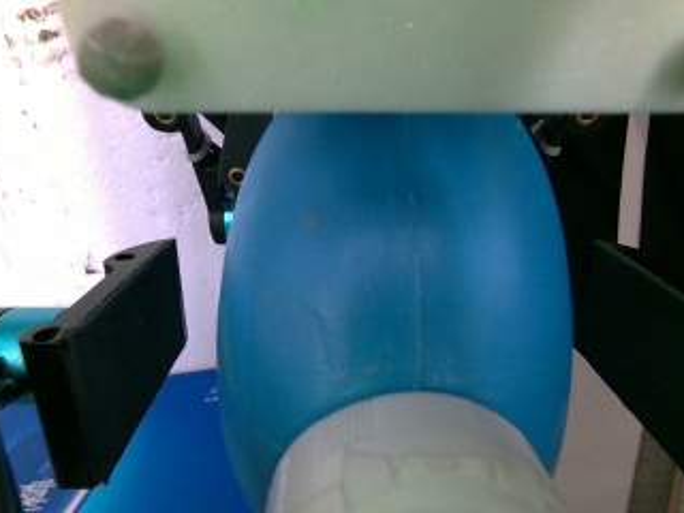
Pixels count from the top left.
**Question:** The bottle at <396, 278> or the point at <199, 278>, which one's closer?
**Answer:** the bottle at <396, 278>

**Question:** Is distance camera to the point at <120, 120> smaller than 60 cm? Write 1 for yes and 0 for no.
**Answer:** 1

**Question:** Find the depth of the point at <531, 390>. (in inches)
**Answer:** 2.5 in

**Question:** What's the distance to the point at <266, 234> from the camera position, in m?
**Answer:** 0.066 m

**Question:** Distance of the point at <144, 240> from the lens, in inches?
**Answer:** 11.2 in

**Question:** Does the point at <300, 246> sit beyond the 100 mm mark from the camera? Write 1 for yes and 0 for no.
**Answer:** 0

